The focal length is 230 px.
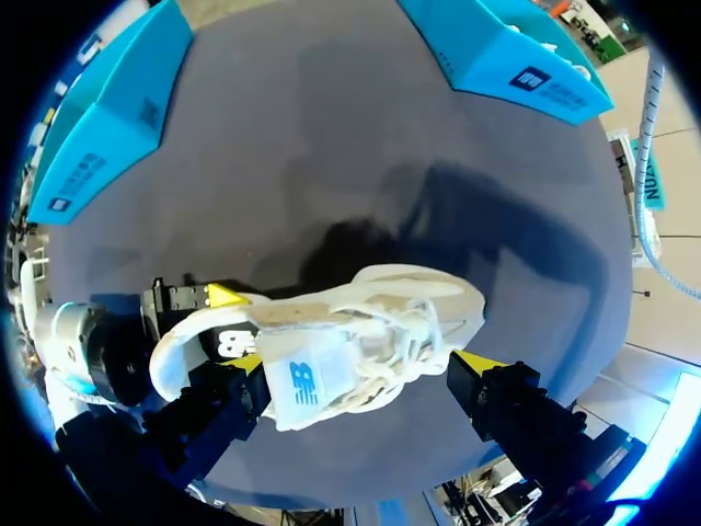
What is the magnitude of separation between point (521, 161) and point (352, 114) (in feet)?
0.797

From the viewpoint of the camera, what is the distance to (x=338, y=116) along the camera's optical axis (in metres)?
0.214

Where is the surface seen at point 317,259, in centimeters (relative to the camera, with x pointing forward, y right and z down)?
(22.1, -4.7, -1.0)

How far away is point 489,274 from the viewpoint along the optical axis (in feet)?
0.816

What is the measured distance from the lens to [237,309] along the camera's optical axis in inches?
5.37

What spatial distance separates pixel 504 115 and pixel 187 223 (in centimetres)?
44.7

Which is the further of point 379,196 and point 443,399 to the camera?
point 443,399

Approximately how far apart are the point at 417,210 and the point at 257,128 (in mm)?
202

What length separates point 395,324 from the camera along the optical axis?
0.133 meters

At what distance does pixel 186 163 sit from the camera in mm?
191

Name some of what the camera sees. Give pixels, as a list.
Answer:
- shoe [330, 341]

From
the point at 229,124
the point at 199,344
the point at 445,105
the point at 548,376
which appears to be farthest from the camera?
the point at 548,376

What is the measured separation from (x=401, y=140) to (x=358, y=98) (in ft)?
0.247

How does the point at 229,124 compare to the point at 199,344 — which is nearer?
the point at 199,344

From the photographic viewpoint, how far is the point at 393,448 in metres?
0.247

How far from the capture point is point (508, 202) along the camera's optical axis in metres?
0.248

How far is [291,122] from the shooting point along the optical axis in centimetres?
20.7

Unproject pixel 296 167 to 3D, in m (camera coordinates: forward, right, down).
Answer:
(0.212, -0.071, -0.105)
